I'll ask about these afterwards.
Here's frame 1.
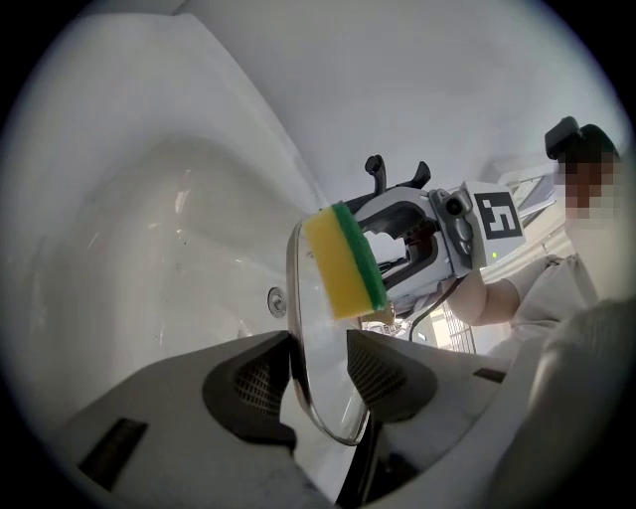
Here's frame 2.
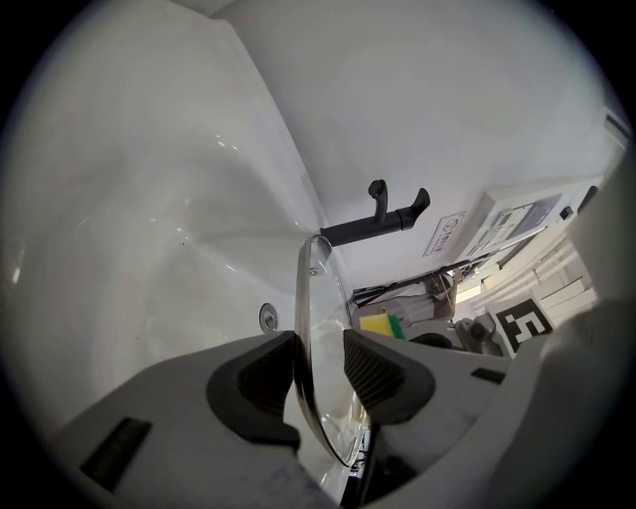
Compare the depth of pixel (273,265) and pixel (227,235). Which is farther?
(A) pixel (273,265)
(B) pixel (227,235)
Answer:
A
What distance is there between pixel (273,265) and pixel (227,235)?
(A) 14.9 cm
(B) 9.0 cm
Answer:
B
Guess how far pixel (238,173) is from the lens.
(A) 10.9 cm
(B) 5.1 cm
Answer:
A
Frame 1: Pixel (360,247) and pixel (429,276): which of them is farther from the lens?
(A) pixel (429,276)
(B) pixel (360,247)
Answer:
A
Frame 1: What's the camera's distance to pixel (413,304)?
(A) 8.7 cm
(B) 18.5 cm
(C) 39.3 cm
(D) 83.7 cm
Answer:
D
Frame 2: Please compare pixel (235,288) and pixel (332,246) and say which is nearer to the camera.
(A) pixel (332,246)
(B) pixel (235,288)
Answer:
B
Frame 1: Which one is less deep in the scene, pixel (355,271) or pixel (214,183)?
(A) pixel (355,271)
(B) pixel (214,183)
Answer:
A
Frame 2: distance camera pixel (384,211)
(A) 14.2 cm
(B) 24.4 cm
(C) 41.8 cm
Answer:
B
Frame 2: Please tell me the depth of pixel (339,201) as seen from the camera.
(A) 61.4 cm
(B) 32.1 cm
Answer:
B
